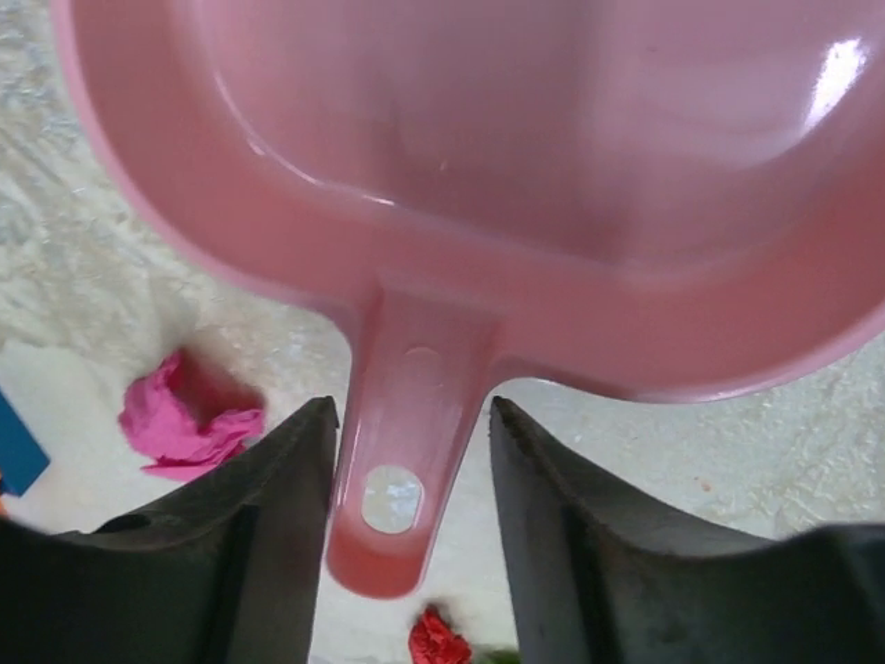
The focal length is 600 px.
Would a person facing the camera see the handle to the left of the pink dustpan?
no
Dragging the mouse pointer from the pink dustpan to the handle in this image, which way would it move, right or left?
left
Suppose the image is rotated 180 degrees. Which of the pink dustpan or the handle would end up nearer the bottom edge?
the pink dustpan
